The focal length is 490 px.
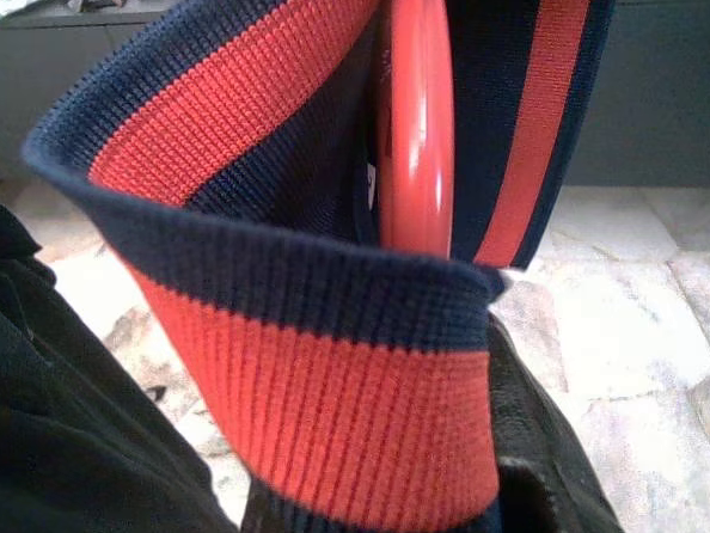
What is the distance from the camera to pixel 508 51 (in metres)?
0.10

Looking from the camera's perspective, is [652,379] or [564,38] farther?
[652,379]

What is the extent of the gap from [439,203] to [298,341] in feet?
0.08

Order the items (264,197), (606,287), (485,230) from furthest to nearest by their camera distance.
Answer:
(606,287) → (485,230) → (264,197)

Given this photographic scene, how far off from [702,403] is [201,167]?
968 millimetres

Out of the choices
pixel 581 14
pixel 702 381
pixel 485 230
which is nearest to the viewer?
pixel 581 14

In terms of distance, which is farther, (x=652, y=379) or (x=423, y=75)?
(x=652, y=379)

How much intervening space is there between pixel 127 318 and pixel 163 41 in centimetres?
105.4

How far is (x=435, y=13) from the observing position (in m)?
0.07

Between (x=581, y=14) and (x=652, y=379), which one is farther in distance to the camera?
(x=652, y=379)

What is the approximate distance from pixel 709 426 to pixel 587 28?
89.4 centimetres

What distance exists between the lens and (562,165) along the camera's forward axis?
0.12 metres

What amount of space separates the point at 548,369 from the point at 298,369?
0.89 metres

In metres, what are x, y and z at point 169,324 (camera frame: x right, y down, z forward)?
(-0.023, 0.007, 0.060)

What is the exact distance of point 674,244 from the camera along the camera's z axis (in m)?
1.06

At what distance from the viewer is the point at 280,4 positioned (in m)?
0.06

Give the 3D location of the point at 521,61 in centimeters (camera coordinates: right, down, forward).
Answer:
(3.7, -4.5, 10.5)

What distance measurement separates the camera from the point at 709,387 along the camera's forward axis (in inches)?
31.99

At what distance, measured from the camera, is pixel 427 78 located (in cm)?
6.2

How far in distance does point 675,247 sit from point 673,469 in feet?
1.74

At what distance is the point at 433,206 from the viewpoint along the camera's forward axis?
6.2 cm

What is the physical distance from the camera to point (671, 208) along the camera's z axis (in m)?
1.15

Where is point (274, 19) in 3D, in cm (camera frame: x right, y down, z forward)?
(-1.0, -3.1, 6.1)
